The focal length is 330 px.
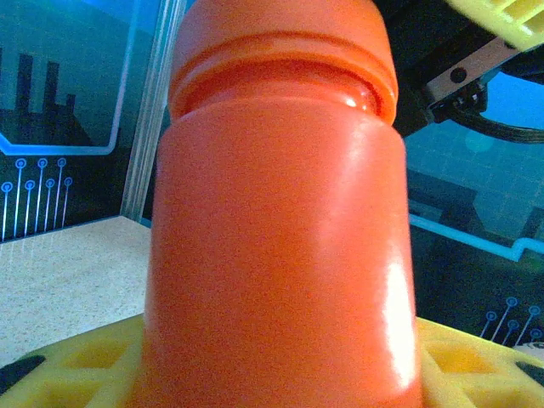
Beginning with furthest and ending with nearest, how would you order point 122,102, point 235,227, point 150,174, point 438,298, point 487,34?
point 150,174 → point 122,102 → point 438,298 → point 487,34 → point 235,227

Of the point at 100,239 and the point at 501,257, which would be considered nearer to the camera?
the point at 501,257

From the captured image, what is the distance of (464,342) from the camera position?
2.65 inches

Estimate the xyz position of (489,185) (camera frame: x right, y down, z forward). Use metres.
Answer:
(0.382, -0.031, 0.576)

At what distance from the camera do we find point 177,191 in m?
0.06

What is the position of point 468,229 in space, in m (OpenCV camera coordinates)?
(0.356, 0.046, 0.594)

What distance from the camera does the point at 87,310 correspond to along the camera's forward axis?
0.44 metres

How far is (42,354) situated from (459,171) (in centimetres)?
65.5

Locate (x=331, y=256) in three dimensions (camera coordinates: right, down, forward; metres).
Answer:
(0.009, 0.008, 0.050)

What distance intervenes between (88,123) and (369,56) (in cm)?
69.7

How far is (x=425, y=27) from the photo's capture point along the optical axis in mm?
123

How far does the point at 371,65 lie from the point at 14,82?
2.014ft

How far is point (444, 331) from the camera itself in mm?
71

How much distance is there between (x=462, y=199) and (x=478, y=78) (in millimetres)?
530

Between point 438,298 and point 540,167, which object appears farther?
point 438,298

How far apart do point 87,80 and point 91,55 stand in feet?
0.14

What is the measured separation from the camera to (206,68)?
0.06 m

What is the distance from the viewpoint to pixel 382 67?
0.06 m

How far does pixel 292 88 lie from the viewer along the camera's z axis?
0.06 meters

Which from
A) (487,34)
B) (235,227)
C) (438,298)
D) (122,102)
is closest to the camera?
(235,227)

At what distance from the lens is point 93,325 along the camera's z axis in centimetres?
41.6

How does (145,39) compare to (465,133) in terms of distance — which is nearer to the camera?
(465,133)

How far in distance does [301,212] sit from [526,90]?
66.6cm
